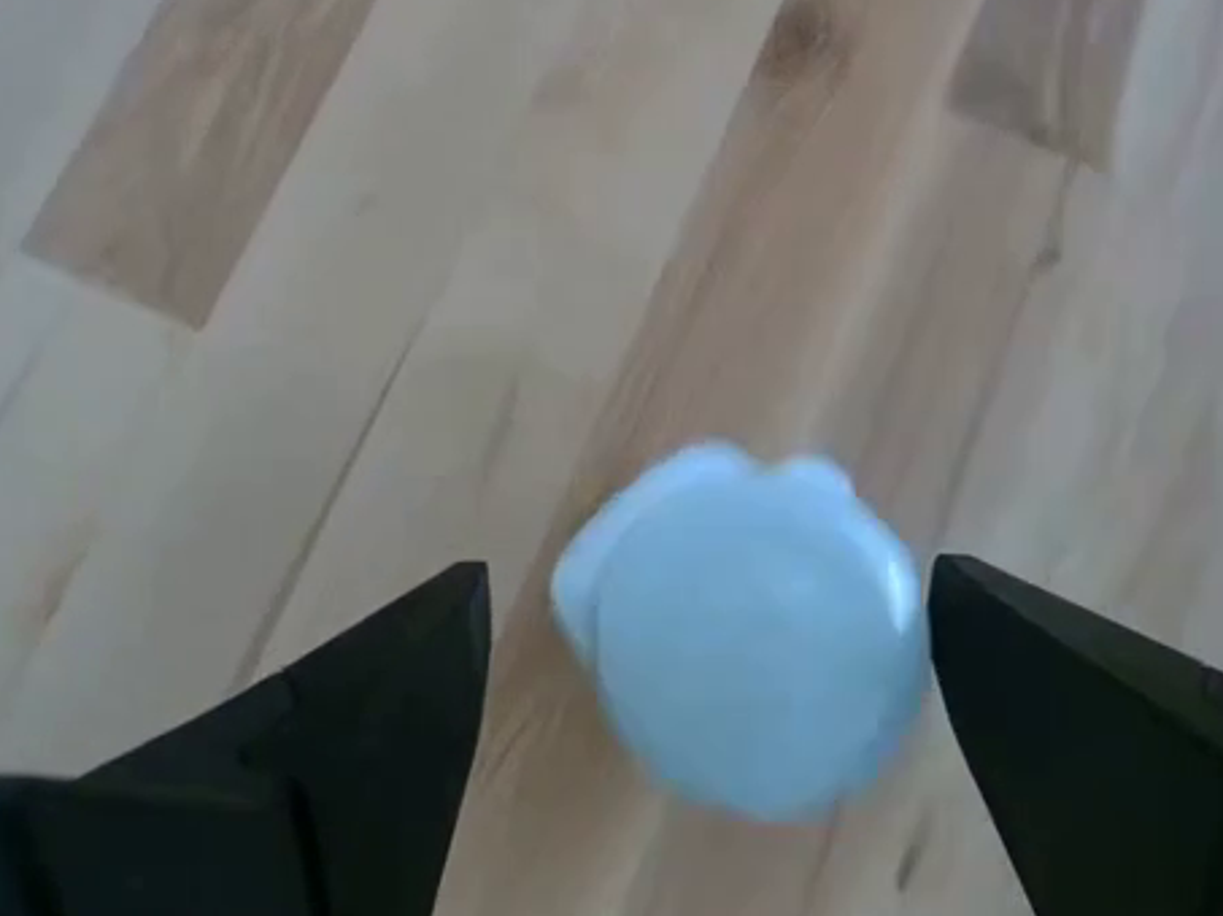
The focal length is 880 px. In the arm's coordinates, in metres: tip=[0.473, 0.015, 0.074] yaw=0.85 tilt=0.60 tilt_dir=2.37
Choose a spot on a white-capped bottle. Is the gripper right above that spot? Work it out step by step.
White-capped bottle: pixel (741, 630)
Going straight down, the gripper lands at: (716, 600)
Error right in the picture ≈ 0.003 m
Error up in the picture ≈ -0.004 m
Picture right, in the arm's axes = (cos(yaw), sin(yaw)) = (cos(0.85), sin(0.85)) = (0.660, 0.751)
Picture up, in the arm's axes = (-sin(yaw), cos(yaw)) = (-0.751, 0.660)
Move = error right × picture right + error up × picture up = 0.003 × (0.660, 0.751) + (-0.004) × (-0.751, 0.660) = (0.005, 0.000) m
New position = tip + move = (0.473, 0.015) + (0.005, 0.000) = (0.478, 0.015) m
Length of the move = √(0.005² + 0.000²) = 0.005 m
Lined up (within 0.02 m)? 0.005 < 0.02, so yes
